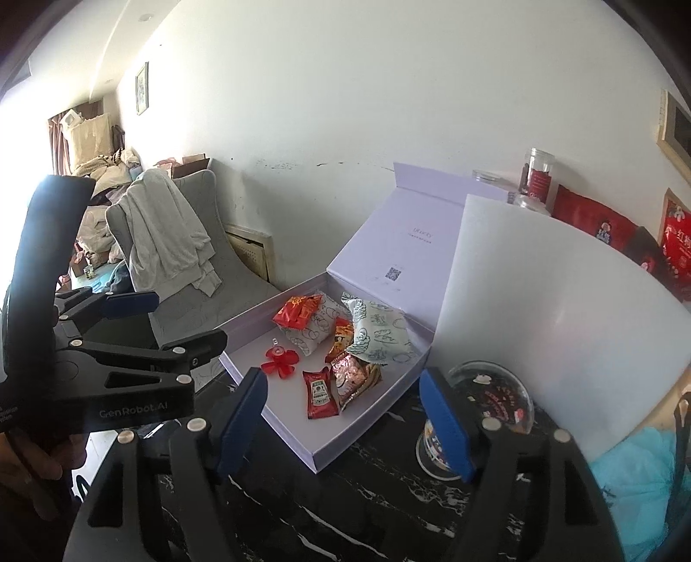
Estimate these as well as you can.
Q1. the spot at pixel (562, 298) or the spot at pixel (384, 205) nearer to camera
Options: the spot at pixel (384, 205) | the spot at pixel (562, 298)
A1. the spot at pixel (562, 298)

Q2. Tell me how far it is between the spot at pixel (184, 404) and the spot at pixel (414, 439).
Options: 6.5cm | 13.1cm | 26.6cm | 54.0cm
A2. 26.6cm

Q3. Where along the depth axis is the spot at pixel (230, 264), counting from the camera?
Options: 94.0cm | 208.0cm | 309.4cm | 139.8cm
A3. 94.0cm

